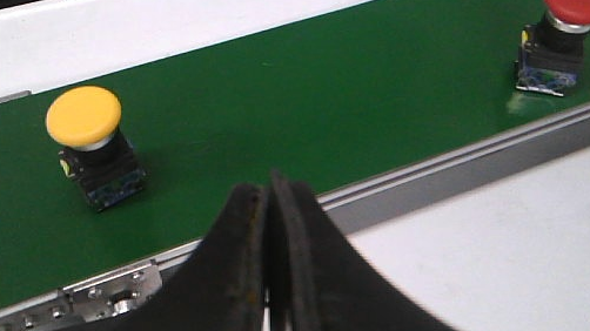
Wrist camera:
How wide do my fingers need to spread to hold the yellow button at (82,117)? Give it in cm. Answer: 3.9 centimetres
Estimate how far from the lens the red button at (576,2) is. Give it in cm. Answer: 36.2 centimetres
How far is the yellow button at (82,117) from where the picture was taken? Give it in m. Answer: 0.304 metres
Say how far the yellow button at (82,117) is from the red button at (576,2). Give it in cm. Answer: 30.3 centimetres
